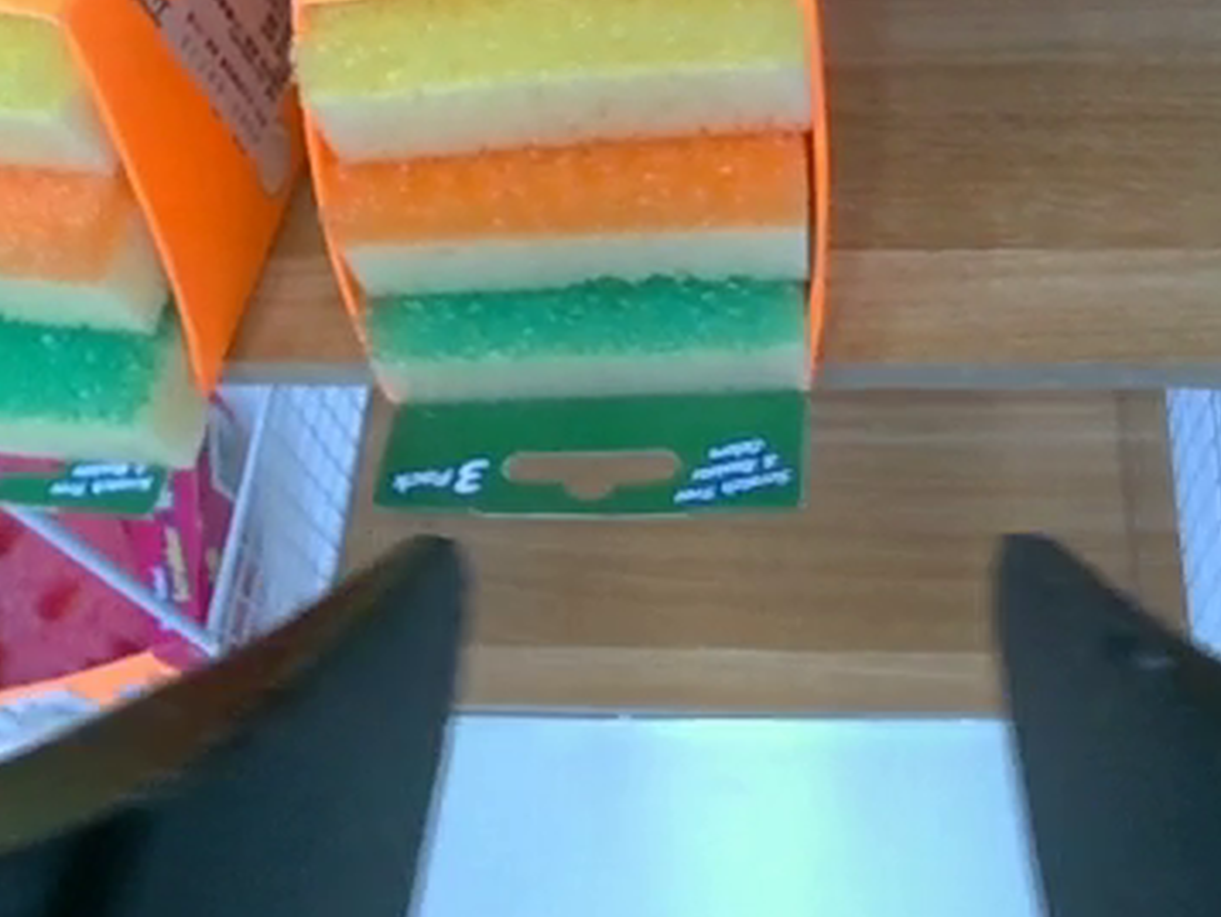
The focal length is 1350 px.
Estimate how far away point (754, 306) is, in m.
0.20
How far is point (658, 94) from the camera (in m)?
0.18
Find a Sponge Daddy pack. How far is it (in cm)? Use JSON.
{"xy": [562, 63], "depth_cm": 17.8}
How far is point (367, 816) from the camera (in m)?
0.11
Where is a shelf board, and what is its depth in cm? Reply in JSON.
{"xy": [1154, 138], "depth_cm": 23.4}
